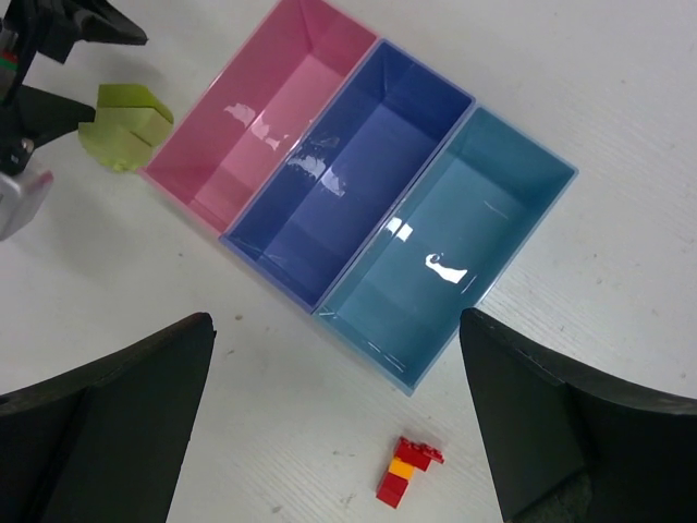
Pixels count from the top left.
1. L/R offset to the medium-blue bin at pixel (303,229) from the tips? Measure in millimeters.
31 millimeters left
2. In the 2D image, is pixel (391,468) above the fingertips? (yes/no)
no
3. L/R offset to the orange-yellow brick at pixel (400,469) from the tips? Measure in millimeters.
39 millimeters right
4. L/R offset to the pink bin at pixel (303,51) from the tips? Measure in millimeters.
31 millimeters left
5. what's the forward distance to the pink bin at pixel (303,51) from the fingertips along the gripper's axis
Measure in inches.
10.5 inches
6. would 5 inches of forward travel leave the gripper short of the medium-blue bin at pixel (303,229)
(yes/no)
yes
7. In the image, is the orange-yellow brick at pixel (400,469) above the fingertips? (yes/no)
no
